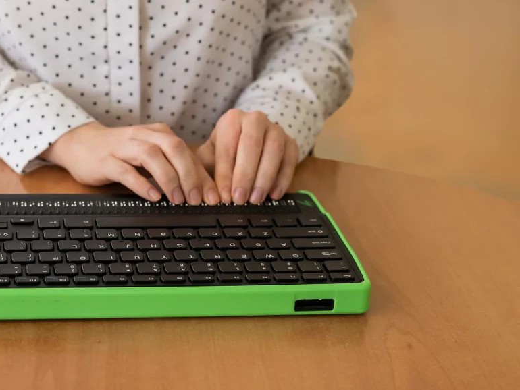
1. Can you tell how far the spacebar is from the camera? Tell me briefly.
Maybe 94.8 cm.
2. Estimate the physical length of the spacebar from the picture. Tell me briefly.
close to 9.2 cm
3. Compute the depth of the green keyboard frame in camera coordinates. Tell me briefly.
Approximately 85.6 cm.
